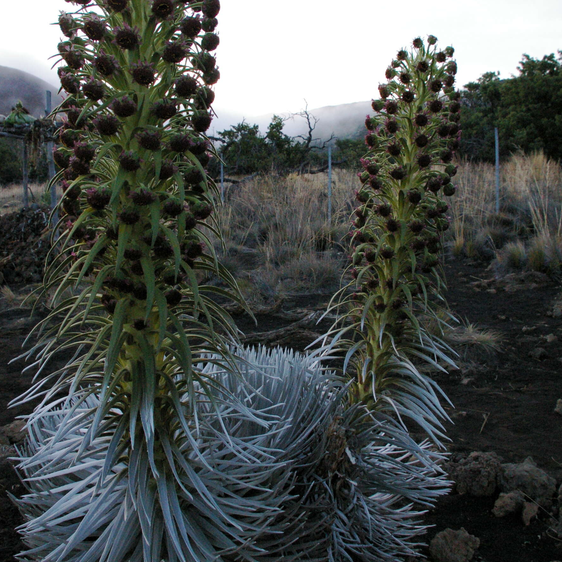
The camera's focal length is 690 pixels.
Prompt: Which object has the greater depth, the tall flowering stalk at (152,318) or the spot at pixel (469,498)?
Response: the spot at pixel (469,498)

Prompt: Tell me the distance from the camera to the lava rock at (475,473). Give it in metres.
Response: 2.07 m

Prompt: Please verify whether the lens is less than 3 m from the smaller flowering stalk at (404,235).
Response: yes

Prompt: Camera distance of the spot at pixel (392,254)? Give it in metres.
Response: 1.69 m

